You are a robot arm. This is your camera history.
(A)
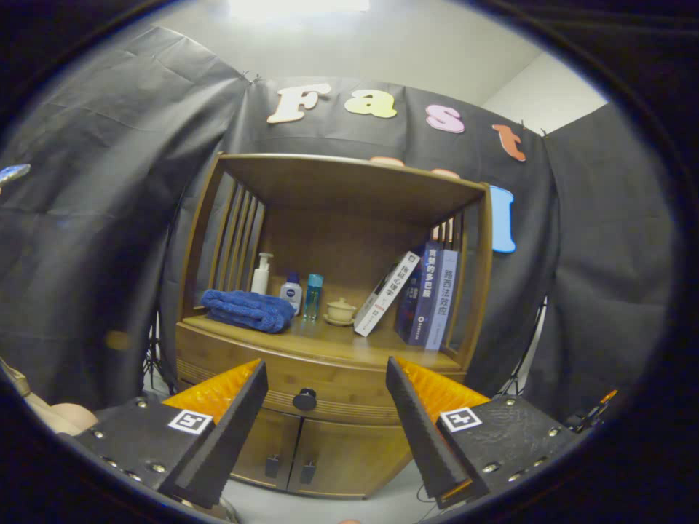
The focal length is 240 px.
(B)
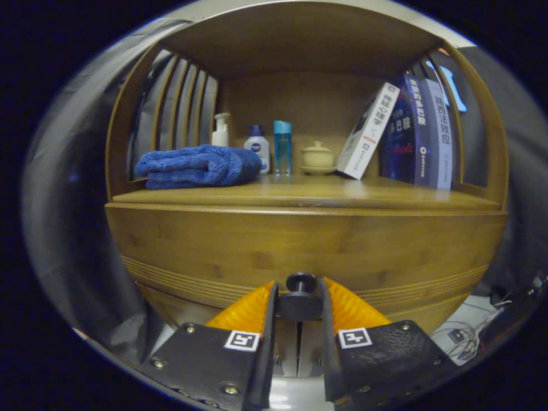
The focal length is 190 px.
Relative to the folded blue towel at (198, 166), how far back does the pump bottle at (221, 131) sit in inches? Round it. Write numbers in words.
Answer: Eight inches.
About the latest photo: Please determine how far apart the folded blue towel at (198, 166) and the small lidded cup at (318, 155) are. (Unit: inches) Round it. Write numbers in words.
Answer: Nine inches.
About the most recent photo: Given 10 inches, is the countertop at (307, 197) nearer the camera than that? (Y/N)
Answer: Y.
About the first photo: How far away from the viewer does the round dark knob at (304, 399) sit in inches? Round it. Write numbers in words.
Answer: Eleven inches.
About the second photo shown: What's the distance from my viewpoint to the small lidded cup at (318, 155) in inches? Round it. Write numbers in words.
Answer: Fourteen inches.
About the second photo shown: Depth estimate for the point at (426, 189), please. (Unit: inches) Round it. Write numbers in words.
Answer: Eight inches.
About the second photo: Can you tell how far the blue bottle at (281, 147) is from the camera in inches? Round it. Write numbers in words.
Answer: Fifteen inches.
